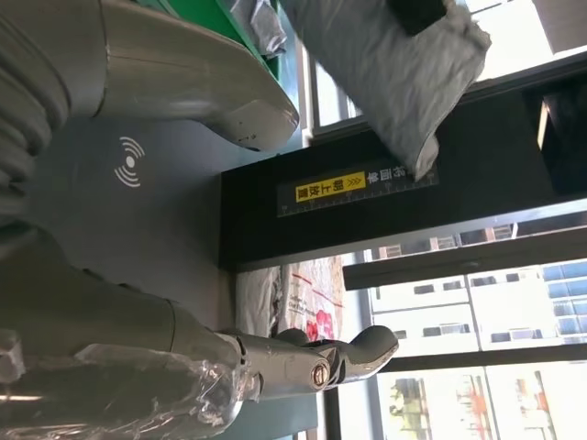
Of the surface at <338, 402> and the surface at <46, 214>, which is a longer way from the camera? Reply in plain English.
Of the surface at <338, 402> and the surface at <46, 214>, the one sitting further away is the surface at <338, 402>.
